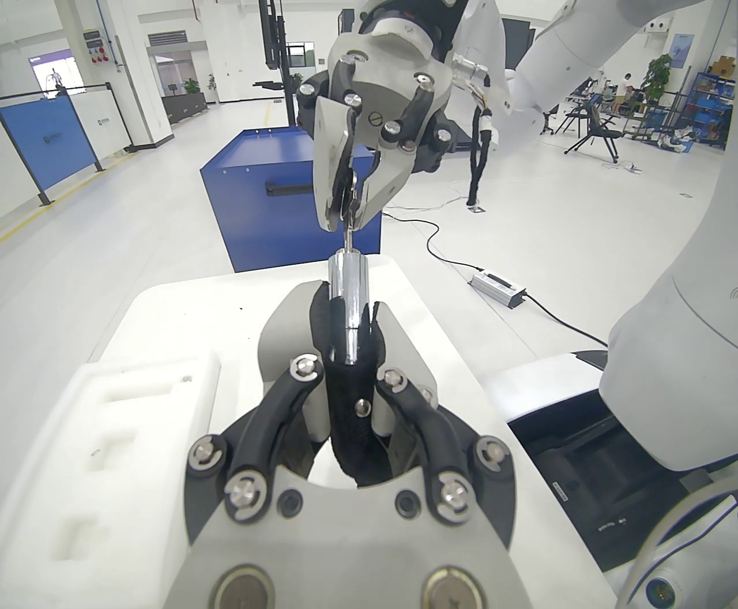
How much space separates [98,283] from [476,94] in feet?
7.48

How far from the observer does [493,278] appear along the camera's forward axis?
1526 mm

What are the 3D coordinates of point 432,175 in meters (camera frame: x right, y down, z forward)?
(0.921, -1.562, 3.176)

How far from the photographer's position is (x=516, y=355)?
1191 millimetres

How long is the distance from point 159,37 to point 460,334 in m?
7.90

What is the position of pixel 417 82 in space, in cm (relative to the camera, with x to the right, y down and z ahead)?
(3.7, -12.8, 15.0)

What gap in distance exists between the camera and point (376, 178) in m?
0.14

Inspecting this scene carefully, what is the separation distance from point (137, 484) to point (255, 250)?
0.54 meters

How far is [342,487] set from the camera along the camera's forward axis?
0.995 ft

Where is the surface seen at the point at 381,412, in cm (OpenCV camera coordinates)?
(1.0, 3.4, 9.1)

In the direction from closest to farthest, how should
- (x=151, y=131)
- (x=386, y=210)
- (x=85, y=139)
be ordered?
(x=386, y=210) < (x=85, y=139) < (x=151, y=131)

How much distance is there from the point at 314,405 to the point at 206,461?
1.36 inches

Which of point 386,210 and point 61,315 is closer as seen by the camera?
point 61,315

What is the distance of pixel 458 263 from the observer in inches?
69.27

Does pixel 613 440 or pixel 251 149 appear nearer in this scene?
pixel 613 440

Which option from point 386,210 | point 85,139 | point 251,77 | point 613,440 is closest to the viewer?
point 613,440

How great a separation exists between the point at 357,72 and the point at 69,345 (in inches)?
72.81

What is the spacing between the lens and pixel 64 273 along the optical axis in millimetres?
1789

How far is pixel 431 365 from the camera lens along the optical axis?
43.1 centimetres

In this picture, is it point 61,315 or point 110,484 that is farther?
point 61,315

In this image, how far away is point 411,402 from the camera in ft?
0.27

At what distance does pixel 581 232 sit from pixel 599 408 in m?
2.04

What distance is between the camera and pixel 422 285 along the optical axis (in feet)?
5.23
